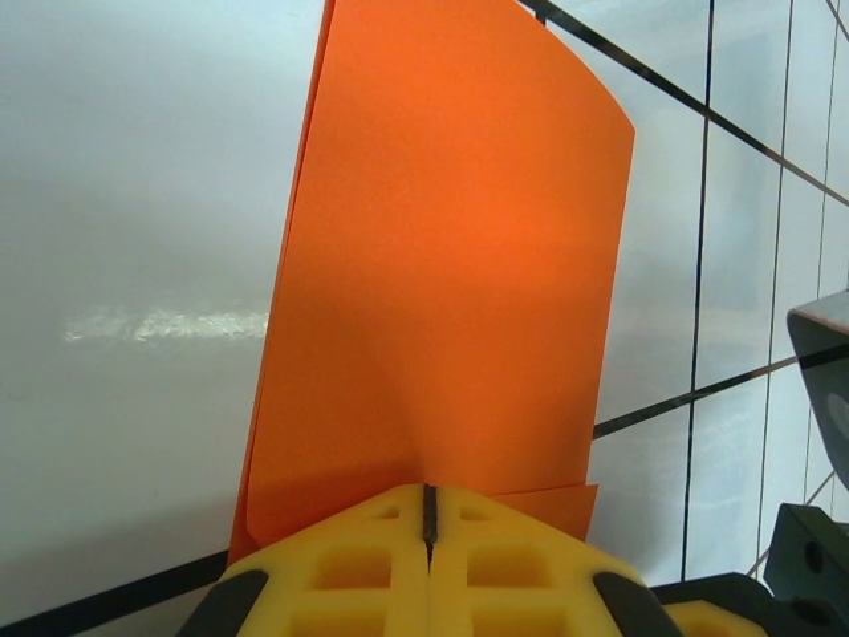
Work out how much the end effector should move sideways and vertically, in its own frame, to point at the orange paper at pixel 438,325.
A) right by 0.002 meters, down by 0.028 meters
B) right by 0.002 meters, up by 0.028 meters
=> B
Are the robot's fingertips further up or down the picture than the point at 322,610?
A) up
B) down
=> A
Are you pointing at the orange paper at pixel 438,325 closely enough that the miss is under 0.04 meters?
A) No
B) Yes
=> B
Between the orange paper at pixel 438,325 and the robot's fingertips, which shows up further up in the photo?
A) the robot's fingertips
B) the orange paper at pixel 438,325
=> B
